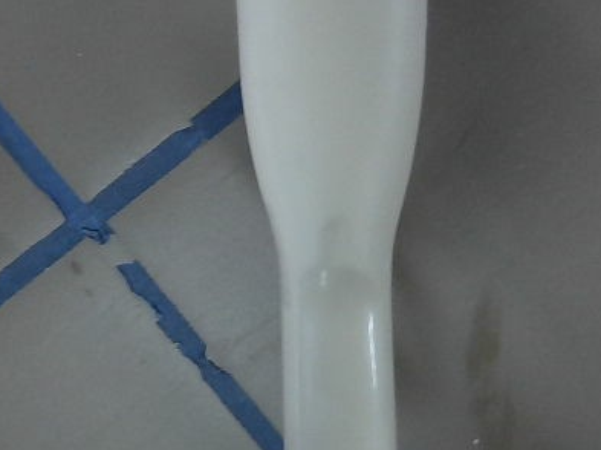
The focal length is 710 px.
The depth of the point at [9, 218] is 26.1 cm.
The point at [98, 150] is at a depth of 25.8 cm.
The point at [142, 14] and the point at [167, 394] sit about 14.0 cm from each other.
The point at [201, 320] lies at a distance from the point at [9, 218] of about 8.0 cm.
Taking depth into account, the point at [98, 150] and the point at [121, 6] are 5.1 cm apart.
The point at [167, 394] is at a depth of 27.0 cm.
